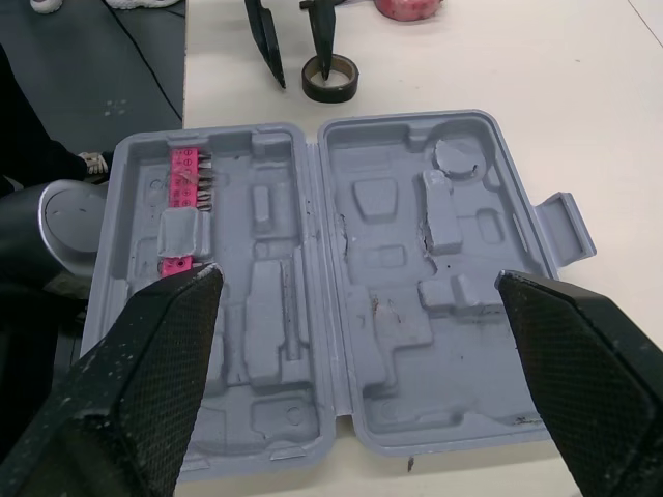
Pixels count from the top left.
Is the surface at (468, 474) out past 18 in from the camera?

No

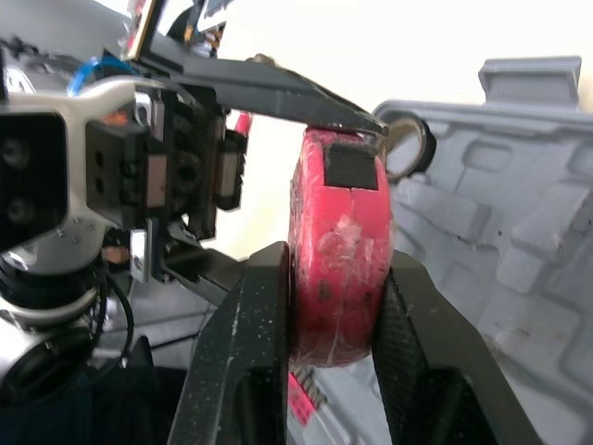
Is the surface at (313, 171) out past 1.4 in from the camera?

Yes

